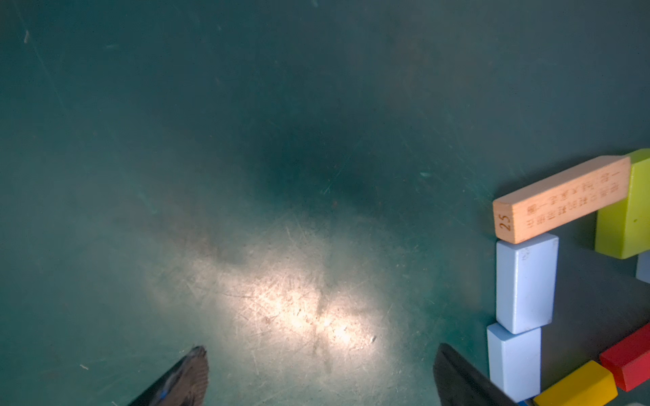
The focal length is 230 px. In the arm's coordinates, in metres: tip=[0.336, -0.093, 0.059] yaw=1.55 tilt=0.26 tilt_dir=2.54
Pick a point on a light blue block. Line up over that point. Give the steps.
Light blue block: pixel (526, 261)
Where the gripper would land: (312, 280)
Gap right in the picture ≈ 0.130 m
Gap up in the picture ≈ 0.011 m
Picture right, in the arm's axes = (cos(yaw), sin(yaw)) = (cos(1.55), sin(1.55)) = (0.021, 1.000)
Picture up, in the arm's axes = (-sin(yaw), cos(yaw)) = (-1.000, 0.021)
Move = gap right × picture right + gap up × picture up = 0.130 × (0.021, 1.000) + 0.011 × (-1.000, 0.021) = (-0.008, 0.130) m
Target = tip + move = (0.336, -0.093) + (-0.008, 0.130) = (0.328, 0.037) m
Length of the move = √((-0.008)² + 0.130²) = 0.130 m
Lined up to begin with (within 0.02 m)? 0.130 ≥ 0.02, so no
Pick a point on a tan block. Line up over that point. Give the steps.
Tan block: pixel (592, 185)
Where the gripper would land: (312, 280)
Gap right in the picture ≈ 0.162 m
Gap up in the picture ≈ 0.053 m
Picture right, in the arm's axes = (cos(yaw), sin(yaw)) = (cos(1.55), sin(1.55)) = (0.021, 1.000)
Picture up, in the arm's axes = (-sin(yaw), cos(yaw)) = (-1.000, 0.021)
Move = gap right × picture right + gap up × picture up = 0.162 × (0.021, 1.000) + 0.053 × (-1.000, 0.021) = (-0.050, 0.163) m
Target = tip + move = (0.336, -0.093) + (-0.050, 0.163) = (0.286, 0.070) m
Length of the move = √((-0.050)² + 0.163²) = 0.170 m
Lined up to begin with (within 0.02 m)? 0.170 ≥ 0.02, so no
